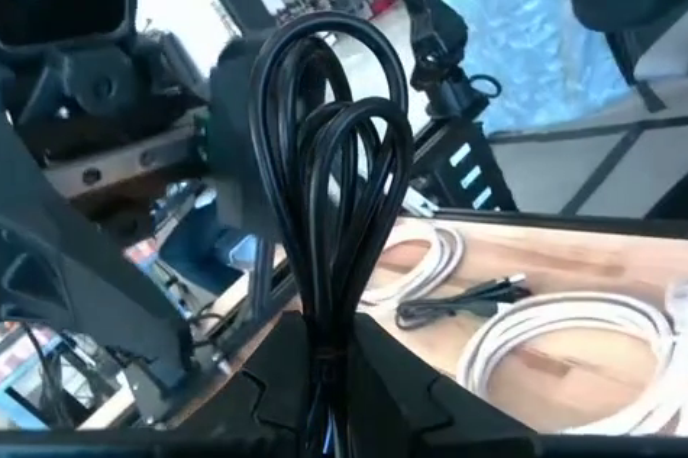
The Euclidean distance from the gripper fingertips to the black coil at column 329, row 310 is 15 millimetres.
